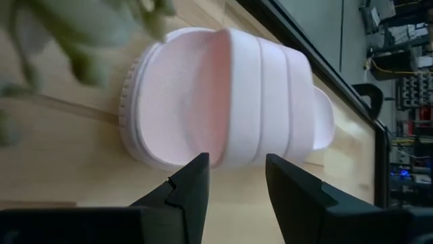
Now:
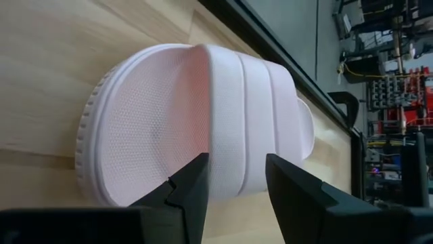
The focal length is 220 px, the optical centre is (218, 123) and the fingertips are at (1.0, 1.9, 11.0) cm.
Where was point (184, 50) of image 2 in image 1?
[208, 34]
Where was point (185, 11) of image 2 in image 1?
[216, 2]
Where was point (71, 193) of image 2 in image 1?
[116, 146]
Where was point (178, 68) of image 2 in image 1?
[203, 50]
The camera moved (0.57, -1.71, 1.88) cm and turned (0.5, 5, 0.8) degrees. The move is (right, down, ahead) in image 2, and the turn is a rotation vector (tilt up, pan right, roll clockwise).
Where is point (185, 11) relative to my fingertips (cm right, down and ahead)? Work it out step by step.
In image 1: (216, 2)
Lens distortion: small
Corrected for the turn = (216, 2) rotated by (-0.5, -5, -0.8) degrees = (195, 4)
Disparity in x = 195 - 185 = 10 px
Pixels from centre = 195 - 218 = -23 px
Depth = (focal length * move right - pixels from centre * move ahead) / disparity = (220 * 0.57 - (-23) * 1.88) / 10 = (125.4 - (-43.24)) / 10 = 168.64 / 10 = 16.9 cm
Right of the camera = (x - centre x) * depth / focal length = (185 - 218) * 16.9 / 220 = -2.5 cm
Down from the camera = (y - centre y) * depth / focal length = (11 - 123) * 16.9 / 220 = -8.6 cm
From the fingertips = (right, down, depth) - fingertips = (-2.5, -8.6, 16.9) - (1.0, 1.9, 11.0) = (-3.5, -10.5, 5.9) cm
Between the fingers? no
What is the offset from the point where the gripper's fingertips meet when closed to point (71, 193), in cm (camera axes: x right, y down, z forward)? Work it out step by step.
In image 1: (116, 146)
Lens distortion: small
Corrected for the turn = (116, 146) rotated by (-0.5, -5, -0.8) degrees = (92, 151)
Disparity in y = 151 - 193 = -42 px
Pixels from centre = 151 - 123 = 28 px
Depth = (focal length * move down - pixels from centre * move ahead) / disparity = (220 * (-1.71) - 28 * 1.88) / (-42) = (-376.2 - 52.64) / (-42) = -428.84 / (-42) = 10.2 cm
Right of the camera = (x - centre x) * depth / focal length = (71 - 218) * 10.2 / 220 = -6.8 cm
Down from the camera = (y - centre y) * depth / focal length = (193 - 123) * 10.2 / 220 = 3.2 cm
From the fingertips = (right, down, depth) - fingertips = (-6.8, 3.2, 10.2) - (1.0, 1.9, 11.0) = (-7.8, 1.3, -0.8) cm
Between the fingers? no
